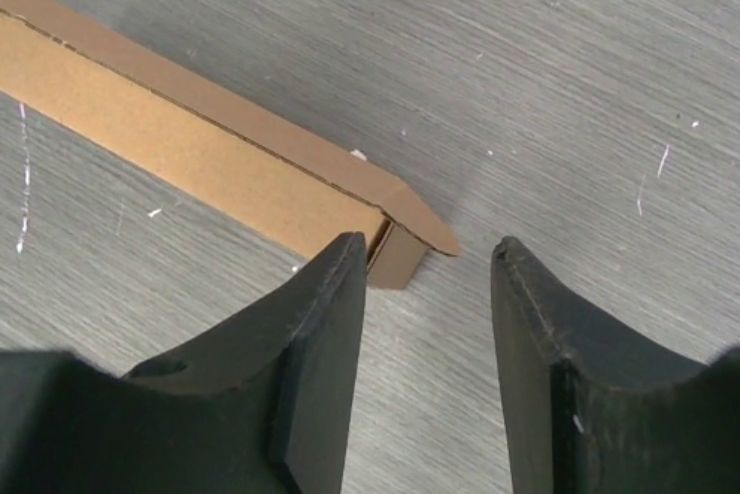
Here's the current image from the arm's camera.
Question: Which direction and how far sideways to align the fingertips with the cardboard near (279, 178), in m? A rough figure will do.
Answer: Left 0.04 m.

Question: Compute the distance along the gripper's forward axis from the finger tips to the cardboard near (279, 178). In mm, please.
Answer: 37 mm.

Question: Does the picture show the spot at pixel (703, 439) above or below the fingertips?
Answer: Below.

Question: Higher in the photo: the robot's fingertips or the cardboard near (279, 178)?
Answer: The cardboard near (279, 178).

